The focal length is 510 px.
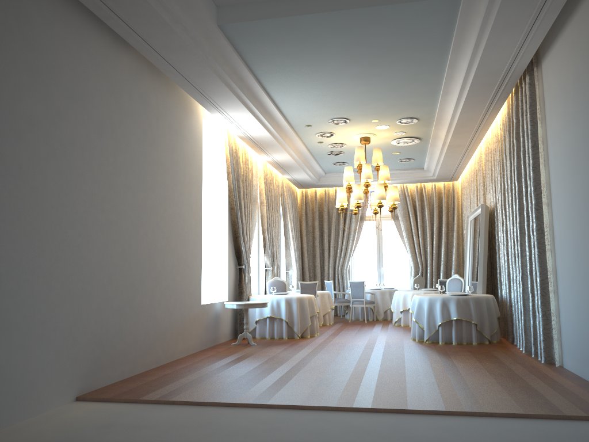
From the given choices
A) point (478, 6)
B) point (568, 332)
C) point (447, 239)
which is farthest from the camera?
point (447, 239)

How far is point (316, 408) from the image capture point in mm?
4796

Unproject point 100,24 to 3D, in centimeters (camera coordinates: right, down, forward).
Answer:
(-228, -231, 600)

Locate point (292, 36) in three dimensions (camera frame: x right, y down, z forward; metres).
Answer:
(-0.03, -2.40, 6.63)

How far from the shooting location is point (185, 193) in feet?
27.0

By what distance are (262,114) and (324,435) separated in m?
6.39

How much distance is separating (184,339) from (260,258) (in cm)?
510

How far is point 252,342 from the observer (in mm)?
9236

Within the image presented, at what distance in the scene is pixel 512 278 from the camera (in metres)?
8.93

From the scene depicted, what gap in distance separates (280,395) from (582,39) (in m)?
5.00

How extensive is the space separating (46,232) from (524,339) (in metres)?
6.82

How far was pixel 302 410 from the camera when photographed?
481 cm

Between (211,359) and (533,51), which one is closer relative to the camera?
(533,51)

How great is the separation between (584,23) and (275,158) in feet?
25.3

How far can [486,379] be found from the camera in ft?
19.4

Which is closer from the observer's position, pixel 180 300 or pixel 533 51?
pixel 533 51

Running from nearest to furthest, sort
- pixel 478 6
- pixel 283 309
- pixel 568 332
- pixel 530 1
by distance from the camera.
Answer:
pixel 530 1 < pixel 478 6 < pixel 568 332 < pixel 283 309

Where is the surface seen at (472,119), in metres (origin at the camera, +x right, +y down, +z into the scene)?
(3.30, -1.87, 9.45)

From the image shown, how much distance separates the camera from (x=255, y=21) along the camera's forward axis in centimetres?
622

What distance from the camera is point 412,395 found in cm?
519

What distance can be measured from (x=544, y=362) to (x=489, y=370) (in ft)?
3.56

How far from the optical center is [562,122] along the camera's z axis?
632 centimetres

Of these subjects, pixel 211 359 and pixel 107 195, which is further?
pixel 211 359
